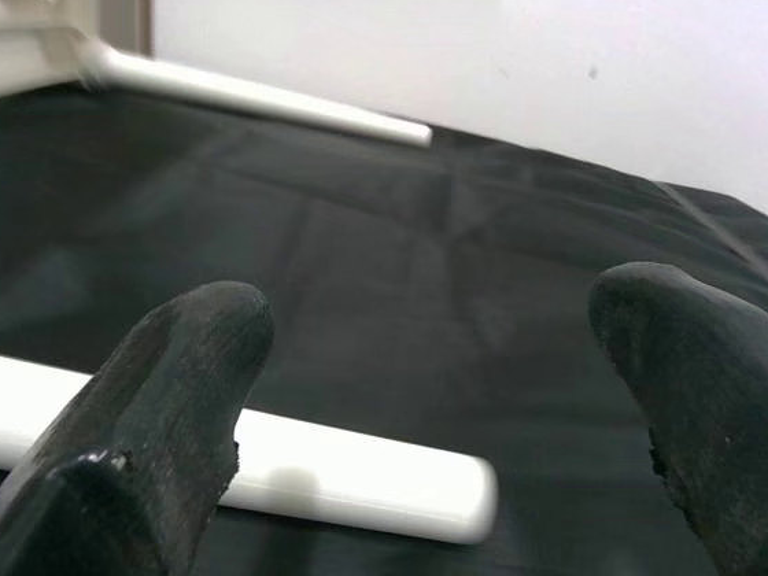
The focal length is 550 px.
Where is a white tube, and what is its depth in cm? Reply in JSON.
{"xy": [109, 67], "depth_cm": 57.4}
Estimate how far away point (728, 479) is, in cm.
6.6
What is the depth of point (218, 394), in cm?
7.6
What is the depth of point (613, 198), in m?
0.549
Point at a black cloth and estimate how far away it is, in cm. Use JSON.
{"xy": [427, 277], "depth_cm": 30.2}
